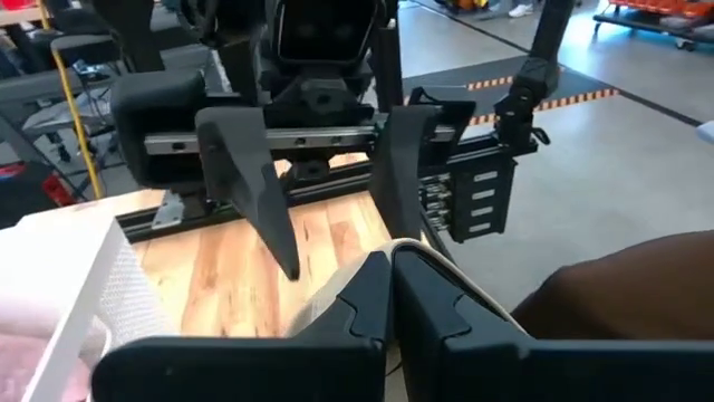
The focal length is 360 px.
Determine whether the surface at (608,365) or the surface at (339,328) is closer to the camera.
The surface at (608,365)
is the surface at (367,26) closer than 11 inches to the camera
Yes
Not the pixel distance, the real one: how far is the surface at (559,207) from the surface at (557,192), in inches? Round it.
Roughly 5 inches
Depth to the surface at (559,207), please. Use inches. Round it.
Roughly 67 inches
